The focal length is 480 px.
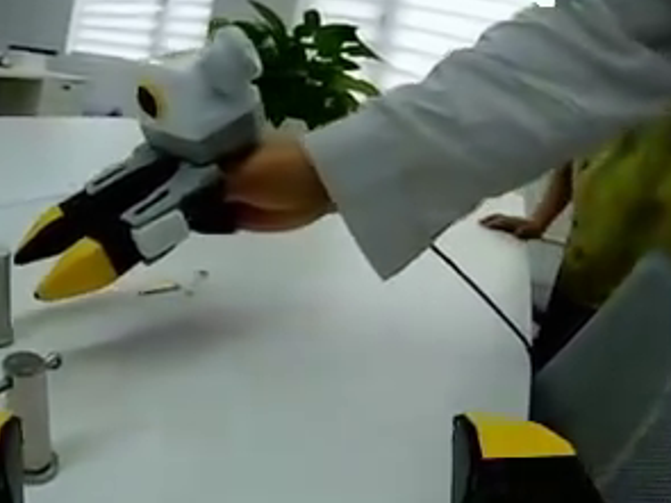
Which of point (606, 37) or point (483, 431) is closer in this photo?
point (483, 431)

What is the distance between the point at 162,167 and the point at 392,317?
26.8cm

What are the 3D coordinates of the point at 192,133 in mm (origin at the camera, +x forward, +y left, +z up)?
(266, 83, 69)

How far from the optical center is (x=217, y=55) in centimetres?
25.8

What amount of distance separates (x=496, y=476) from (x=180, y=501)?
16.4 centimetres

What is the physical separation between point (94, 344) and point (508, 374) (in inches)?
13.50

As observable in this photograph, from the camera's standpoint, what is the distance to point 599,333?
0.375m

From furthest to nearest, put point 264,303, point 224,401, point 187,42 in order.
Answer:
point 187,42 > point 264,303 > point 224,401

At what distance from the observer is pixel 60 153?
0.733 meters

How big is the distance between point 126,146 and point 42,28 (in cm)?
392.8

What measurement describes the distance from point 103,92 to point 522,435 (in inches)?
156.53

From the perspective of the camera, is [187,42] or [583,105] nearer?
[583,105]

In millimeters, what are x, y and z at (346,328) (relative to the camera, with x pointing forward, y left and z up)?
(421, -11, -68)

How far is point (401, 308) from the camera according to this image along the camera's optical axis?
49.5 cm

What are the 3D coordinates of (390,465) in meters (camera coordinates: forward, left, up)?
(0.264, -0.037, -0.125)

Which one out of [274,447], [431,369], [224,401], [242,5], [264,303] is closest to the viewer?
[274,447]

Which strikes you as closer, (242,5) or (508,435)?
(508,435)

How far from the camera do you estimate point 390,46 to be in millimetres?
2434

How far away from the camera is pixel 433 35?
2328mm

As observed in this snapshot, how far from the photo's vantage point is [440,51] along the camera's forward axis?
7.651 ft

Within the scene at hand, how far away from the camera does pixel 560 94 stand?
30.1cm

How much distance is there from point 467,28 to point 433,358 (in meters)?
2.300

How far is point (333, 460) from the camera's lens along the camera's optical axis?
0.256 m
